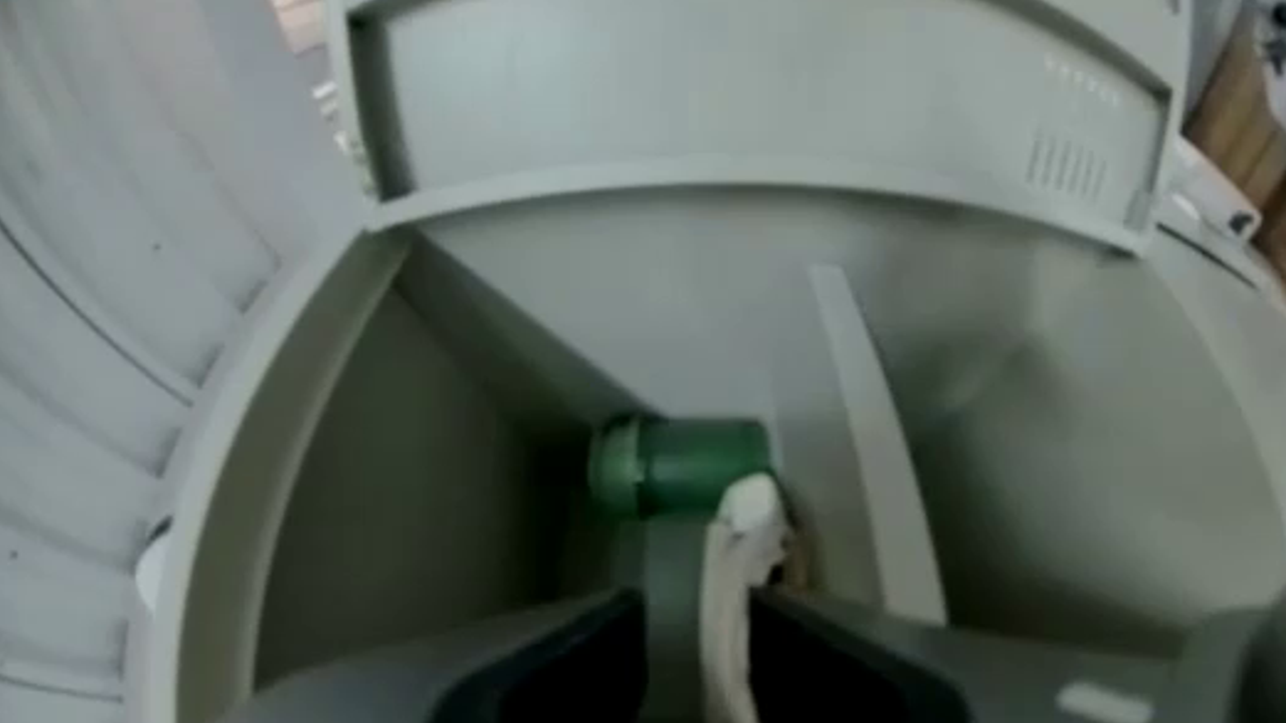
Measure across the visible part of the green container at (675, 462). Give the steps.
Actual size ≈ 8.2 cm
Opposite edges: (680, 418), (680, 516)
Size in pixels = 516 - 418 = 98 px
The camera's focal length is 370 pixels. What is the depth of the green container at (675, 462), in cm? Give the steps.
Depth = focal length × actual size / size in pixels = 370 × 8.2 / 98 = 31.0 cm
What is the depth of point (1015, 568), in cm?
23.4
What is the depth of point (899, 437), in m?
0.130
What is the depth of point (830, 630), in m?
0.065
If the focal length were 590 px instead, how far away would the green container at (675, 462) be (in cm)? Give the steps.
Depth = focal length × actual size / size in pixels = 590 × 8.2 / 98 = 49.4 cm
